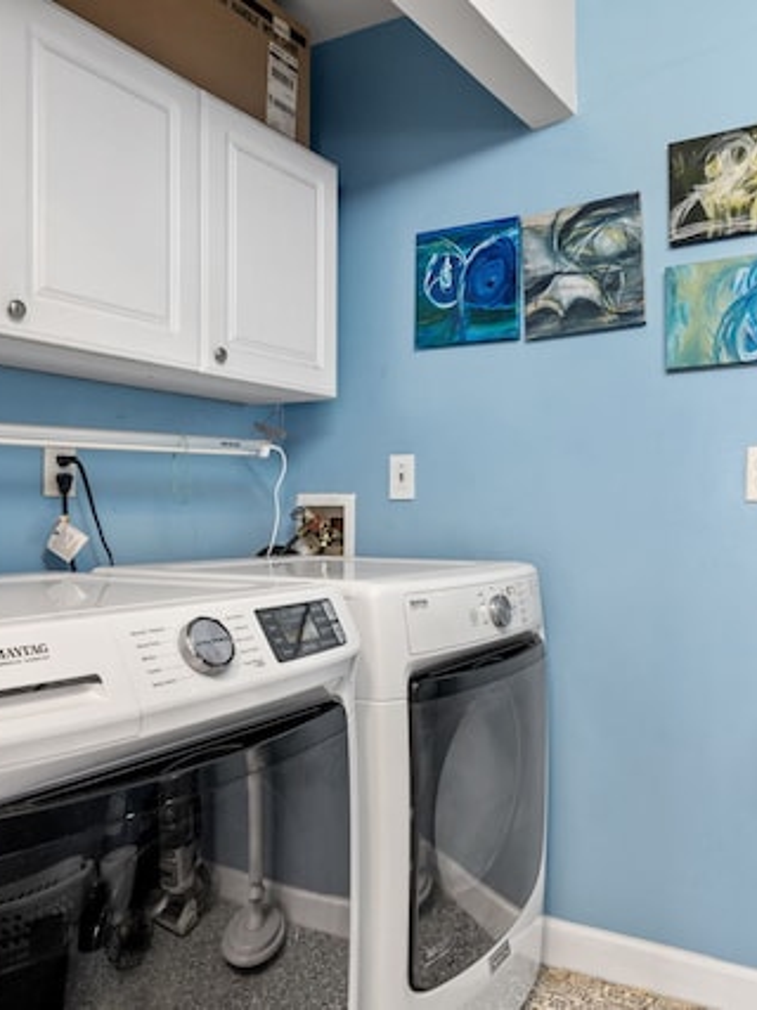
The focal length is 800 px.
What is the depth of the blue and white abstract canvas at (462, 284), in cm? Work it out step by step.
Edges: (468, 223), (467, 345)
True size ≈ 31.4 cm
Size in the image = √((468 - 467)² + (345 - 223)²) = 122 px
Depth = focal length · true size / size in the image = 800 · 31.4 / 122 = 205.9 cm
